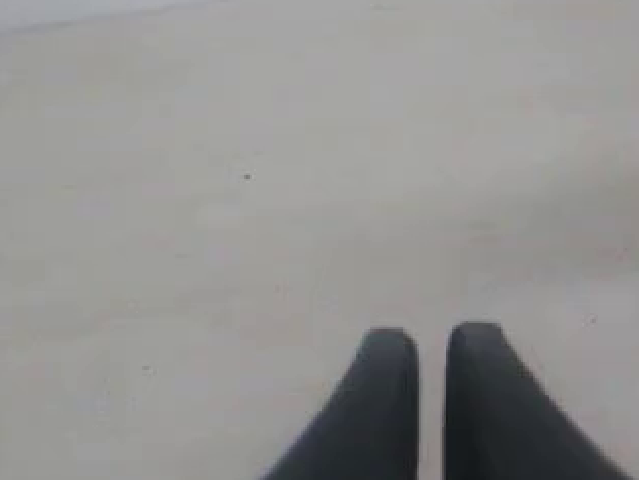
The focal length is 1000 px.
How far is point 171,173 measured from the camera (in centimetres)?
48.8

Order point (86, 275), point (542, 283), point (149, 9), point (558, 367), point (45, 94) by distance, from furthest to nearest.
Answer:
point (149, 9) → point (45, 94) → point (86, 275) → point (542, 283) → point (558, 367)

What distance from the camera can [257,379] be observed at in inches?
14.61

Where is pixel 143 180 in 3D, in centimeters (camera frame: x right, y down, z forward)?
(-8.3, -2.9, 48.6)

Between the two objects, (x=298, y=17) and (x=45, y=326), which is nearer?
(x=45, y=326)

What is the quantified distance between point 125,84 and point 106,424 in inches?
9.98

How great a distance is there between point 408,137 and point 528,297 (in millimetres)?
133

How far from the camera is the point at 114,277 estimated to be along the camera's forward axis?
0.430 metres

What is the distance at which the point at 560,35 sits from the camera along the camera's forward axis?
55.2cm

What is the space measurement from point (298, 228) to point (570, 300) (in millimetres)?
125

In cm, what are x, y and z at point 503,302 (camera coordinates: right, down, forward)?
(7.1, 2.4, 38.3)

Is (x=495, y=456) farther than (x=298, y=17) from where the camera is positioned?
No

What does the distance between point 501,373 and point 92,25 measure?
1.900 ft

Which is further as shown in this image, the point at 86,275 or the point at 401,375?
the point at 86,275

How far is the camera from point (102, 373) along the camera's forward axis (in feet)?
1.267

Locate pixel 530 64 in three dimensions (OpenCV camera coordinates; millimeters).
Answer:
(114, -95, 529)

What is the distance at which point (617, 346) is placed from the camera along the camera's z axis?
356 mm

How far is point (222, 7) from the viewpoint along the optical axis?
63.8 centimetres

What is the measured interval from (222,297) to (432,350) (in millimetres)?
91

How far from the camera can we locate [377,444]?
0.088m

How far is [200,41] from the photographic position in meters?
0.601

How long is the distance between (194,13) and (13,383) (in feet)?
1.032

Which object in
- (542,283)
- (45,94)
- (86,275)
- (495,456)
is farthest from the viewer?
(45,94)
